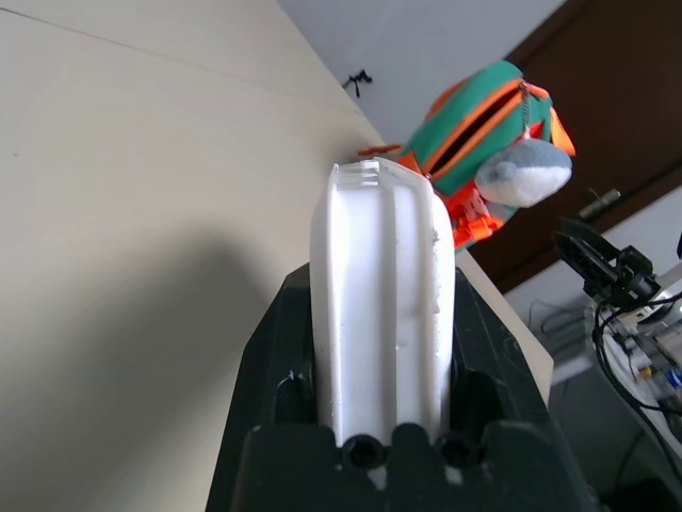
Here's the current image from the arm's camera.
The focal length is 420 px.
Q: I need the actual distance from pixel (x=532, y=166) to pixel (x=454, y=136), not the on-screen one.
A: Roughly 9.1cm.
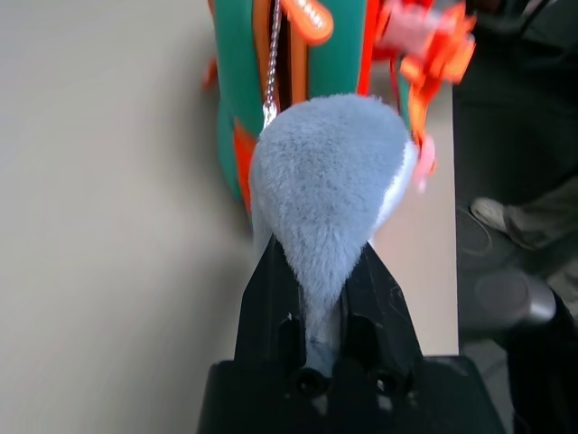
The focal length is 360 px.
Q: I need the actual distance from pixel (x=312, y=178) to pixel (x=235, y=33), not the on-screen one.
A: Roughly 11.6cm.
